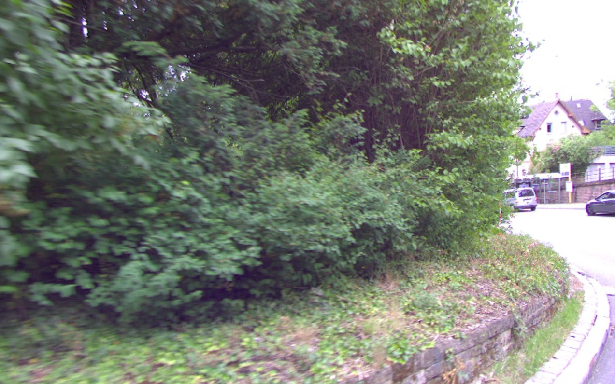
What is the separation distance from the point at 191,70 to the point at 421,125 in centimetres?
434

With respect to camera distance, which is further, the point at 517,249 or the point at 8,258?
the point at 517,249

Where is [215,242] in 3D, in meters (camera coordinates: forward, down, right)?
(3.23, 0.34, -0.63)

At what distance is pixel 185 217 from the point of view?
3.23m

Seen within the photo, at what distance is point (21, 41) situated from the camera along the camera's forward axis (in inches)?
90.8

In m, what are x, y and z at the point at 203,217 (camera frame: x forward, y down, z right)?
(3.17, 0.17, -0.70)

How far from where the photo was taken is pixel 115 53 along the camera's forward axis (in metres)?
2.53

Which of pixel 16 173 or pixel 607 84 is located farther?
pixel 607 84

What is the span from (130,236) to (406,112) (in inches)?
182

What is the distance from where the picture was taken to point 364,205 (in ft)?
14.2

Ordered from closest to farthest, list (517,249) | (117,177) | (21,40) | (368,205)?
(21,40) < (117,177) < (368,205) < (517,249)

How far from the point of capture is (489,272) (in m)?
5.82

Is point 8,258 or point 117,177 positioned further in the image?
point 117,177

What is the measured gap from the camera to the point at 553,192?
47230mm

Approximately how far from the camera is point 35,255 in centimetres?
265

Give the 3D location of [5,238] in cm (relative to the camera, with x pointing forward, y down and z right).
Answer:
(254, 25, -169)

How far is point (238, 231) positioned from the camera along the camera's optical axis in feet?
11.1

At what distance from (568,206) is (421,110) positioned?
3516 centimetres

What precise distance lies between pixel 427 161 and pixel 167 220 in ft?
13.3

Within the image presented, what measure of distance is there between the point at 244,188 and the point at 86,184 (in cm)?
128

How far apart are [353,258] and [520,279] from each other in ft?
8.24

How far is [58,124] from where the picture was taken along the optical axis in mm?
2637

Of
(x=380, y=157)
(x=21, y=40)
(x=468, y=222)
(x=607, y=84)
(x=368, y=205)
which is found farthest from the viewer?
(x=607, y=84)
